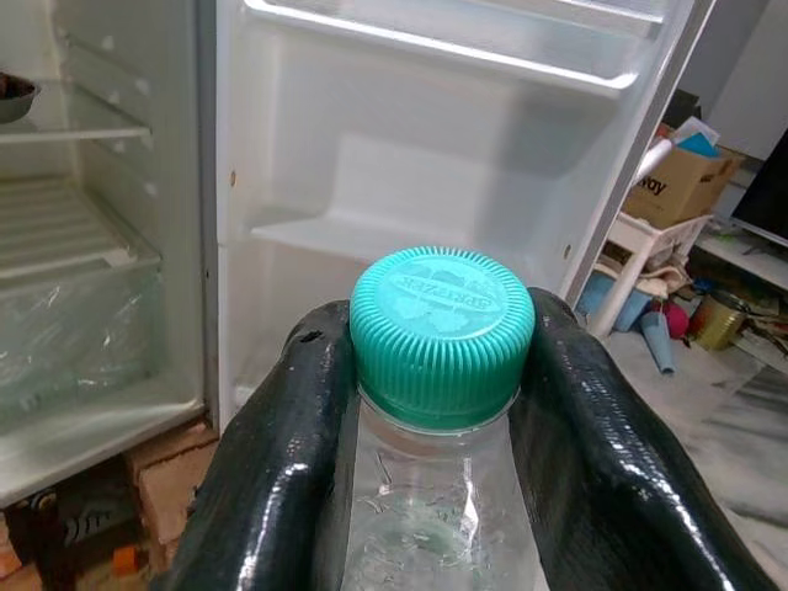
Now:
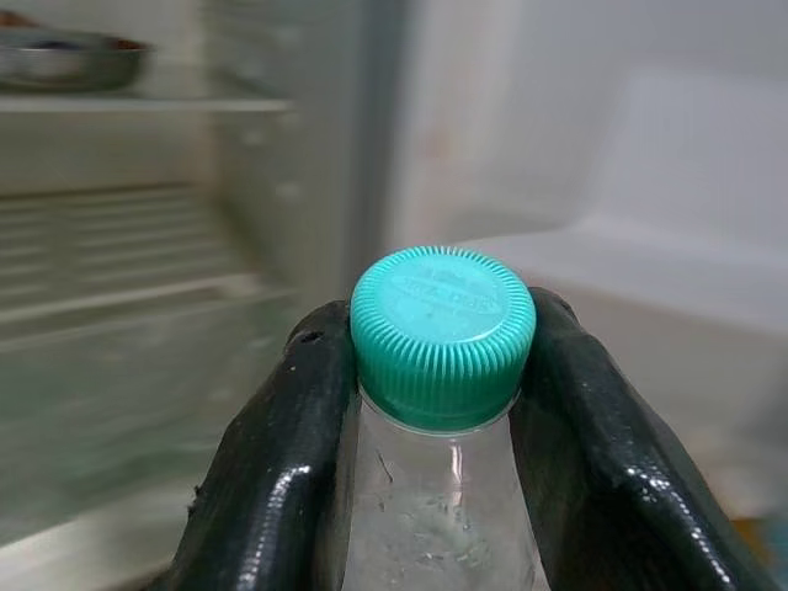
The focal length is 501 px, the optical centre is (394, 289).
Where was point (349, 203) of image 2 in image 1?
[193, 201]
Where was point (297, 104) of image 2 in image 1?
[153, 133]
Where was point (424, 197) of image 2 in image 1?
[237, 199]
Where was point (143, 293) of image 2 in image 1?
[46, 262]
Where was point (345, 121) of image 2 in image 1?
[185, 152]
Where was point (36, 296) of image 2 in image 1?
out of view
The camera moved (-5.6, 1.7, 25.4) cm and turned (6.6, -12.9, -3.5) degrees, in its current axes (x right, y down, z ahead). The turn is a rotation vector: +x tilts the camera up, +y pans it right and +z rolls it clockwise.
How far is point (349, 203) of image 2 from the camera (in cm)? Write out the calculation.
Match in image 1: (193, 201)
Lens distortion: small
Without the rotation = (193, 201) rotated by (-6.6, 12.9, 3.5) degrees = (320, 255)
Disparity in y = 255 - 203 = 52 px
Pixels from centre = 255 - 289 = -34 px
Depth = (focal length * move down - pixels from centre * move ahead) / disparity = (501 * 1.7 - (-34) * 25.4) / 52 = (851.7 - (-863.6)) / 52 = 1715.3 / 52 = 33.0 cm
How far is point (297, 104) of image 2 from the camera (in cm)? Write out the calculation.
Match in image 1: (153, 133)
Lens distortion: small
Without the rotation = (153, 133) rotated by (-6.6, 12.9, 3.5) degrees = (292, 194)
Disparity in y = 194 - 104 = 90 px
Pixels from centre = 194 - 289 = -95 px
Depth = (focal length * move down - pixels from centre * move ahead) / disparity = (501 * 1.7 - (-95) * 25.4) / 90 = (851.7 - (-2413)) / 90 = 3264.7 / 90 = 36.3 cm
